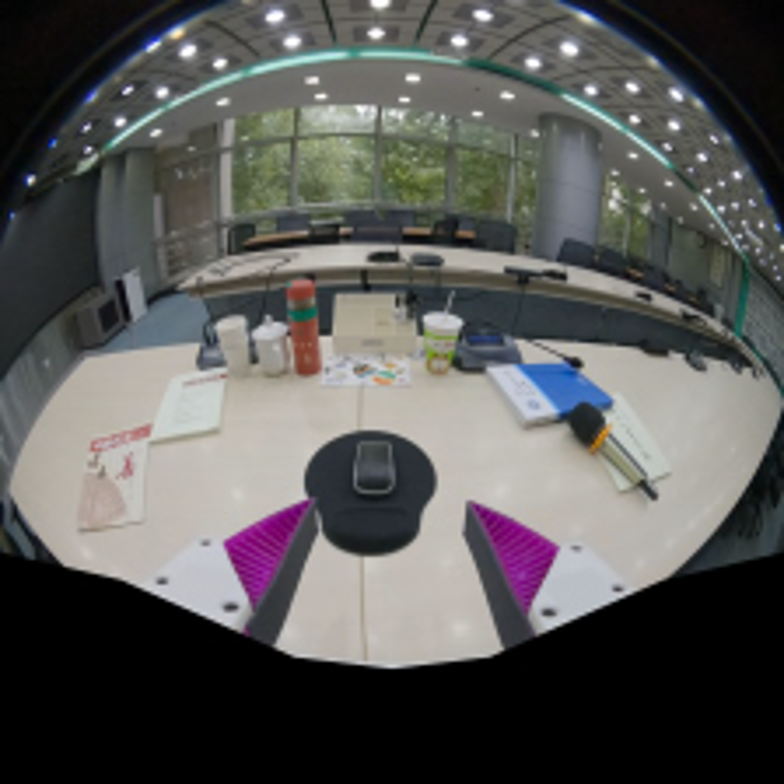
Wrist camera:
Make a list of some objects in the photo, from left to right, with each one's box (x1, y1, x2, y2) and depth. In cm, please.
white notebook: [150, 368, 228, 441], 59.9 cm
white lidded mug: [214, 315, 248, 378], 63.7 cm
white paper cup: [214, 315, 248, 350], 63.7 cm
white paper cup: [220, 343, 252, 378], 67.8 cm
white lidded mug: [252, 315, 290, 374], 65.3 cm
red thermos bottle: [287, 280, 322, 374], 64.7 cm
black mouse pad: [304, 430, 438, 556], 40.0 cm
colorful sticker sheet: [322, 354, 410, 388], 75.1 cm
beige box: [332, 294, 416, 354], 81.3 cm
computer mouse: [354, 441, 396, 497], 48.7 cm
white paper cup: [424, 312, 462, 374], 66.3 cm
blue folder: [518, 364, 612, 420], 66.9 cm
black microphone: [567, 402, 658, 500], 51.8 cm
white notebook: [598, 392, 672, 490], 56.2 cm

